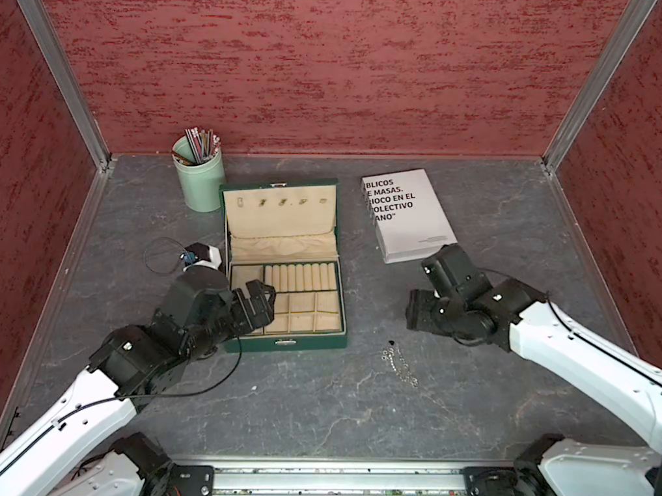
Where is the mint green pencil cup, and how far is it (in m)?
(202, 183), 1.035 m
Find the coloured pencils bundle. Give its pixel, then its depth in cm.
(203, 144), 106.1 cm
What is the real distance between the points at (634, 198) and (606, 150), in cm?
13.8
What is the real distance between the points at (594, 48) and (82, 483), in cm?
121.6
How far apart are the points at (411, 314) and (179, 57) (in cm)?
72.7
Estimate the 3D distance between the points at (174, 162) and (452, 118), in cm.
68.2
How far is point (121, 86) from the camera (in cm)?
110.6
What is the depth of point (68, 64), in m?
1.049
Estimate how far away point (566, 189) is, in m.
1.219
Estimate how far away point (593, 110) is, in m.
1.110
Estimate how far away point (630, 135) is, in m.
0.985
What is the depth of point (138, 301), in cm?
97.3
